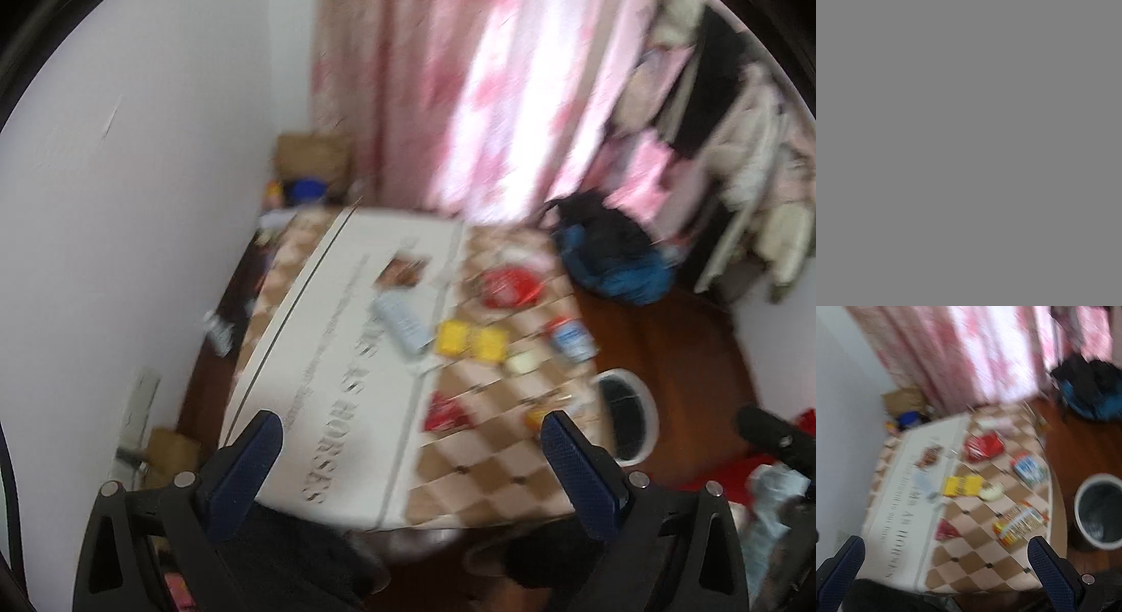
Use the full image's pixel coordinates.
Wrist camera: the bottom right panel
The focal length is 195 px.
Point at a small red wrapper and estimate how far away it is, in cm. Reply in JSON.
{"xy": [946, 530], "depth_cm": 46.8}
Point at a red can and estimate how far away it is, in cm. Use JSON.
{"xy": [984, 447], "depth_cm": 50.0}
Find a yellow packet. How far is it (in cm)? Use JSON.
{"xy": [962, 486], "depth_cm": 50.2}
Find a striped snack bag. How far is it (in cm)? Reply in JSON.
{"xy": [1020, 521], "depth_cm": 40.5}
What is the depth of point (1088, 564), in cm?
59.4
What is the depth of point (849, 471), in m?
0.949
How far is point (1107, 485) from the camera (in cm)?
49.9
